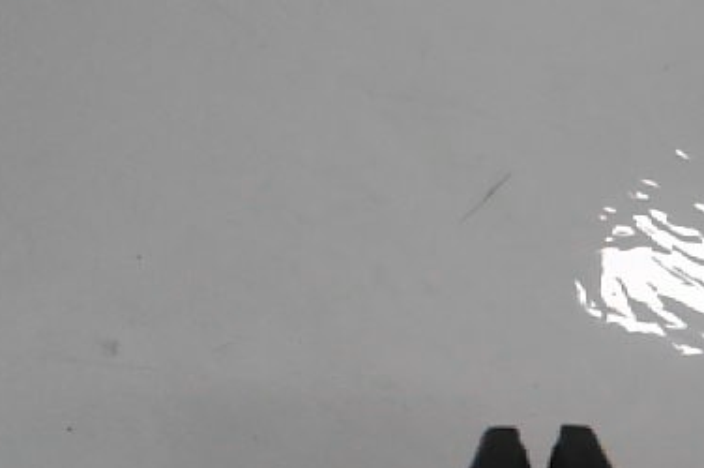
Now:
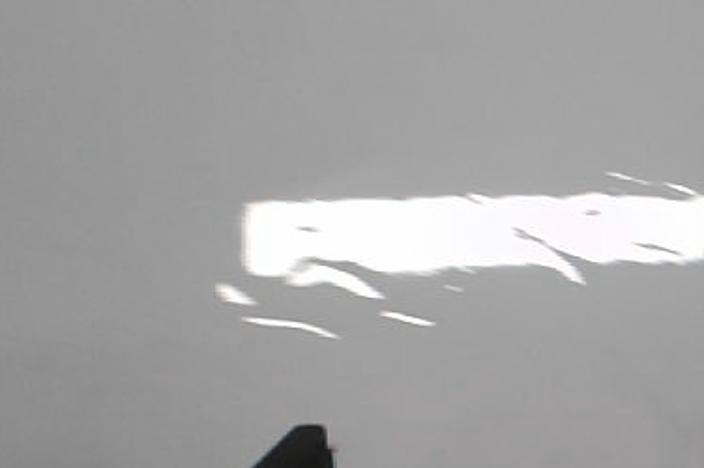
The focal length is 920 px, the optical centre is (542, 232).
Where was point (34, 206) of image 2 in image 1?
out of view
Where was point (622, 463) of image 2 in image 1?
out of view
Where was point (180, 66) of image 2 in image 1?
out of view
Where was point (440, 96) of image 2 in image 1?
out of view
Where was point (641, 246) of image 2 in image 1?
out of view
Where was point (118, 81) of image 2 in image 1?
out of view
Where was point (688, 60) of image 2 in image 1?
out of view
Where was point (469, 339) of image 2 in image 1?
out of view
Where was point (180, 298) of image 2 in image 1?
out of view
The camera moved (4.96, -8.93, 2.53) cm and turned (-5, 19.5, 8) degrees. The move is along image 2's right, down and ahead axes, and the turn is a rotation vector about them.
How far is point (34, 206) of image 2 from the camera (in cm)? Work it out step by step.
Same point in image 1: out of view, so can't triangulate
Depth ≈ 21.6 cm
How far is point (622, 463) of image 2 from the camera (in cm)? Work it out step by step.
Same point in image 1: out of view, so can't triangulate
Depth ≈ 23.3 cm
